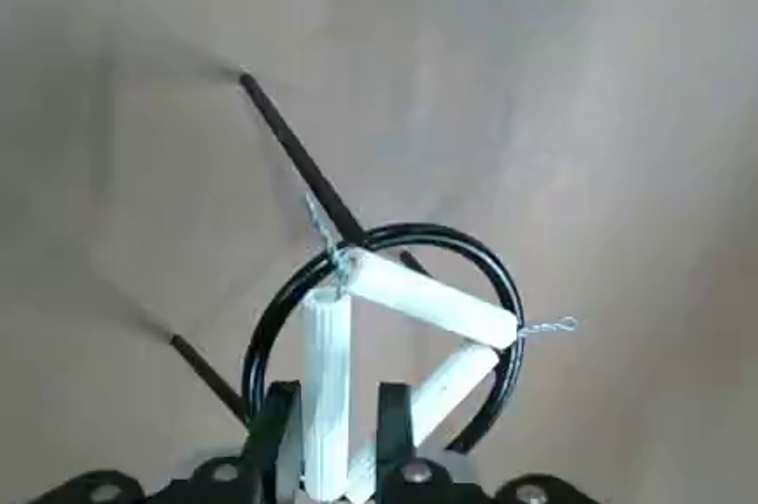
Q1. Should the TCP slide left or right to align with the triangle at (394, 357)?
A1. Right

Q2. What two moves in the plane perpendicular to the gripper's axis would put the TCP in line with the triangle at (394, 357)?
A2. 1.3 centimeters to the right / 5.1 centimeters down

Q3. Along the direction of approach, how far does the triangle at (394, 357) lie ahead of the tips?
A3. 17.8 centimeters

